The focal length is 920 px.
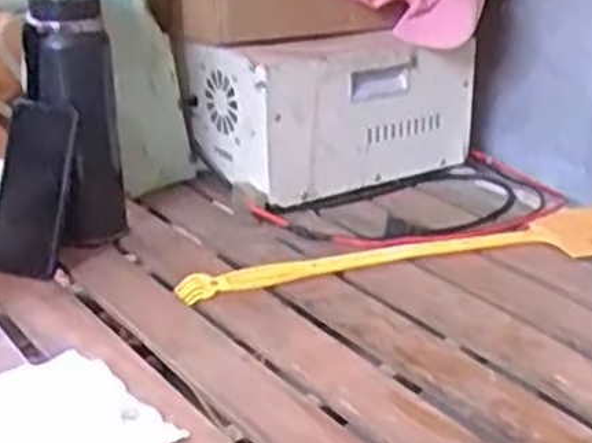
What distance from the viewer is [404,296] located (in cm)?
84.4

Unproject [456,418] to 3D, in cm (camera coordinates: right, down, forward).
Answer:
(12.1, 14.9, 68.4)

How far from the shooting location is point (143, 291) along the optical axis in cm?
92.8

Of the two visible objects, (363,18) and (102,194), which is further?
(363,18)

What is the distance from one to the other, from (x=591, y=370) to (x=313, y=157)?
417 millimetres

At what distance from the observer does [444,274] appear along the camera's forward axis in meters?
0.891

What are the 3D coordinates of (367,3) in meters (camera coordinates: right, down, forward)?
(0.086, -0.262, 1.111)

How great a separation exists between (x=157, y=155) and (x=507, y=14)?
467 mm

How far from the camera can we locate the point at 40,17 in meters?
0.887

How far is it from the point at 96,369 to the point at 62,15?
0.356 metres

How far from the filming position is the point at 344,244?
92.9cm

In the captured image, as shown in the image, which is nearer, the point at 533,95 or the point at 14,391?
the point at 14,391

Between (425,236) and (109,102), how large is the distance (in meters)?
0.349

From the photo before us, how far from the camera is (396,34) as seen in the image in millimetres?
1077

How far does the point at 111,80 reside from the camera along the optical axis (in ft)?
3.186

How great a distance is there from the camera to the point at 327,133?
1035 millimetres

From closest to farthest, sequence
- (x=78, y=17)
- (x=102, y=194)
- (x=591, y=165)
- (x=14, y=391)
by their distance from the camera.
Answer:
(x=14, y=391) < (x=78, y=17) < (x=102, y=194) < (x=591, y=165)

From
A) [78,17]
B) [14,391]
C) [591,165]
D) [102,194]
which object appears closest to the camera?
[14,391]

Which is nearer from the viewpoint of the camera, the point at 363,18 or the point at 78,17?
the point at 78,17

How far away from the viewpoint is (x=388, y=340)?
2.607ft

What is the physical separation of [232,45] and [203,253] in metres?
0.234

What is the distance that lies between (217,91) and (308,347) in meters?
0.407

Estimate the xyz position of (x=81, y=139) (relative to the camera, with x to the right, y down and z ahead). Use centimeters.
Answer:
(-20.8, -8.0, 92.6)
